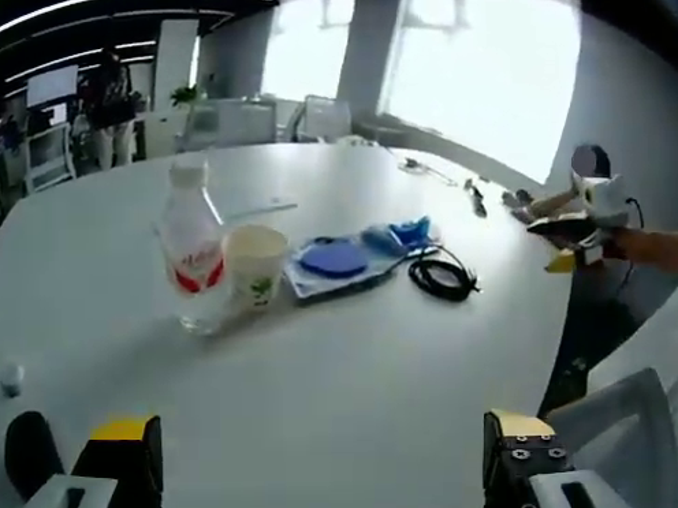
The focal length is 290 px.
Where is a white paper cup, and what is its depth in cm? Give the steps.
Position in the image: (257, 249)
Endpoints: (242, 307), (262, 225)
Span in the image = sqrt((262 - 242)^2 + (307 - 225)^2) = 84 px
Real span: about 9.7 cm
Depth = focal length * real span / span in the image = 290 * 9.7 / 84 = 33.5 cm
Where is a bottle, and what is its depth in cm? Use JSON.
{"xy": [192, 224], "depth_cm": 21.5}
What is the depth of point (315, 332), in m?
0.322
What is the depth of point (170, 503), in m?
0.158
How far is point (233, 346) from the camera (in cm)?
29.0
